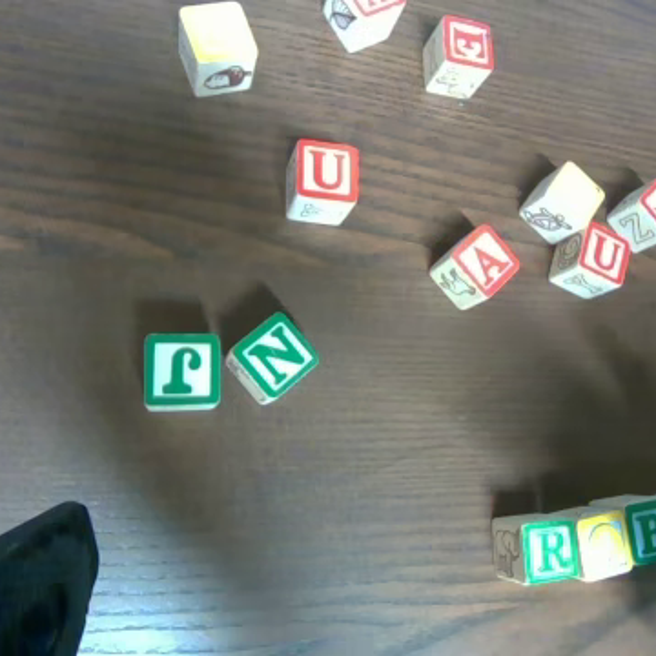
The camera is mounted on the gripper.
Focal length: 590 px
From the camera's view, which side of the green block at [181, 356] should I push, right or left, to slide it away from the red-lettered cube at [323, 175]?
=> right
In a mirrored copy of the camera image, which side of the yellow block at [221, 42] would the red-lettered cube at [323, 175] appear on: right or left?
=> left
Scrolling through this picture from its upper end, which of the yellow block at [221, 42] or the green block at [181, 356] do you come across first?
=> the yellow block
